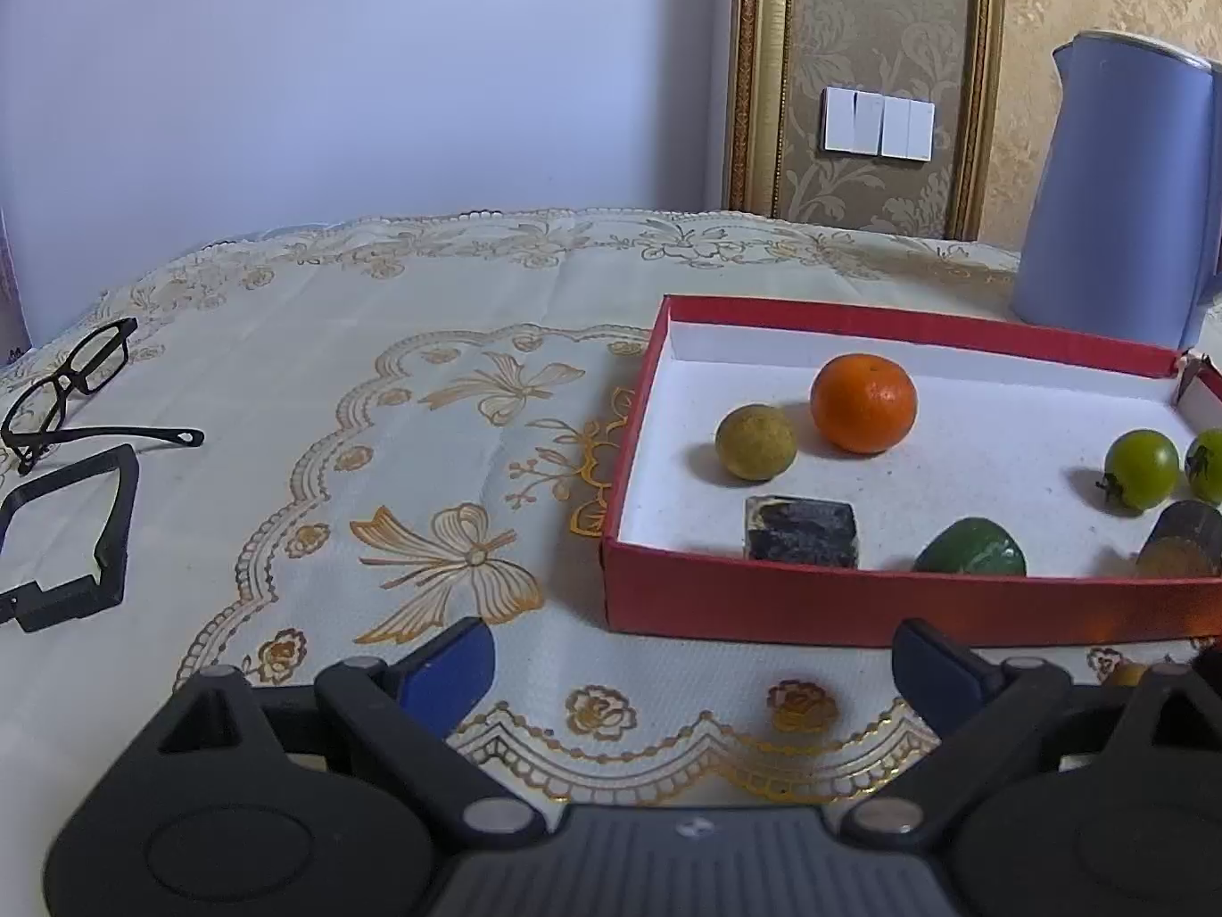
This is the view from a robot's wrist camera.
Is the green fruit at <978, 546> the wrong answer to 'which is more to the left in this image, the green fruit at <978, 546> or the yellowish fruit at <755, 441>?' yes
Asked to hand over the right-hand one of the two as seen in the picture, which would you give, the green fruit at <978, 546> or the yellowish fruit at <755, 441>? the green fruit
